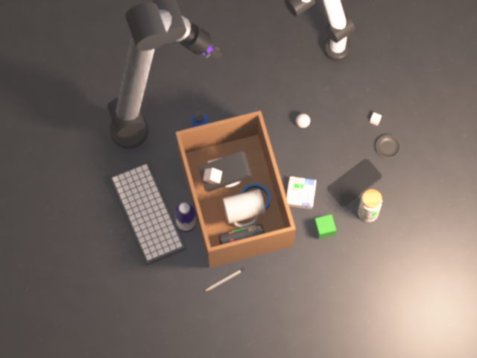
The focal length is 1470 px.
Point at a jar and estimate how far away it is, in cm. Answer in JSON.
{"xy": [370, 205], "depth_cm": 430.0}
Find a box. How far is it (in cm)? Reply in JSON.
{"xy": [229, 169], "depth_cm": 435.0}
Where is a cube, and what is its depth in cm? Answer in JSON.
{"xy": [325, 227], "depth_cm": 437.3}
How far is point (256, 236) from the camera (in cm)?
423.9
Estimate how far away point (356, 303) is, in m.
4.347
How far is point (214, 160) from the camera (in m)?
4.368
